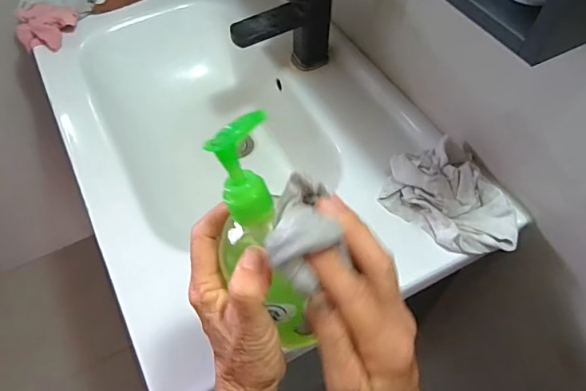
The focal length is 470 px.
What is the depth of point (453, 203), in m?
0.567
